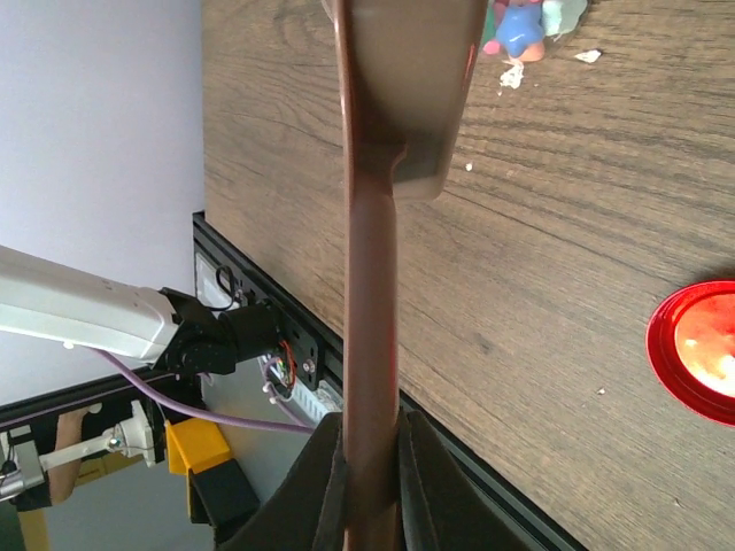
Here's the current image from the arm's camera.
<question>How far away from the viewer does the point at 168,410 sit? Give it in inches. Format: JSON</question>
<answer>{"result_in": 33.5}</answer>
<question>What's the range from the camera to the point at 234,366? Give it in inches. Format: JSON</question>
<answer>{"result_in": 19.4}</answer>
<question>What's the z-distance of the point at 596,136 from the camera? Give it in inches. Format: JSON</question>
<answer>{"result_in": 9.0}</answer>
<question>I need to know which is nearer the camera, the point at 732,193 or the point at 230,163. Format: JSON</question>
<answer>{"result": "point at 732,193"}</answer>
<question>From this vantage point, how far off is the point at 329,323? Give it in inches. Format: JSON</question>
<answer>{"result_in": 18.5}</answer>
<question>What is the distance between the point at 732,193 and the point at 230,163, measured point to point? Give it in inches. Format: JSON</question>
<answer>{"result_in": 21.1}</answer>
